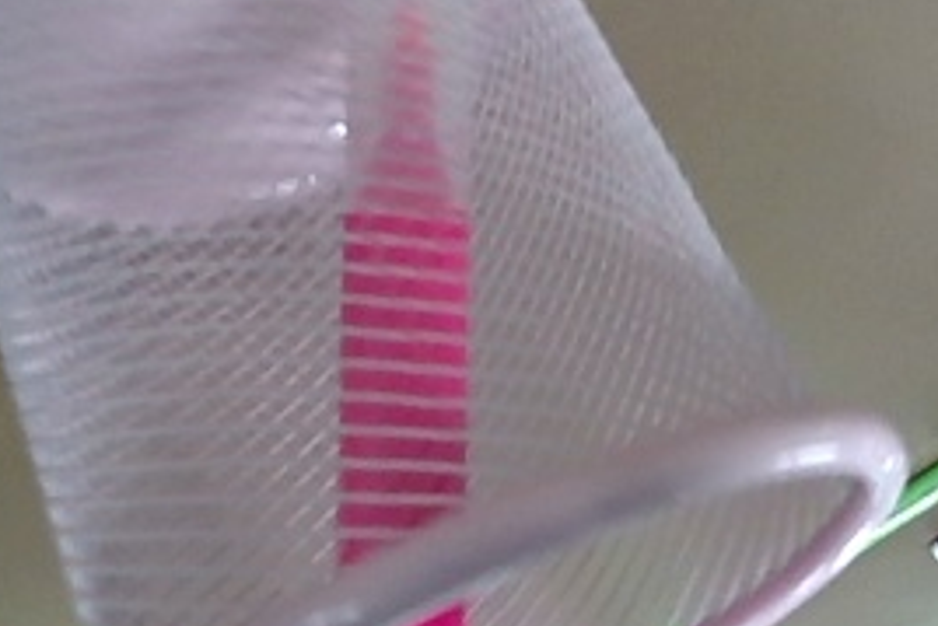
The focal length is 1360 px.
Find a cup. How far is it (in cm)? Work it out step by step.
Location: (201, 75)
Opposite edges: (0, 351), (688, 189)
Size in pixels = √((688 − 0)² + (351 − 189)²) = 707 px
True size ≈ 7.6 cm
Distance = focal length × true size ÷ size in pixels = 1360 × 7.6 ÷ 707 = 14.6 cm
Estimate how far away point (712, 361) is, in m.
0.137
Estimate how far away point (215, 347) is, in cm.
13.6
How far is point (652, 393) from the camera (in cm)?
13.2
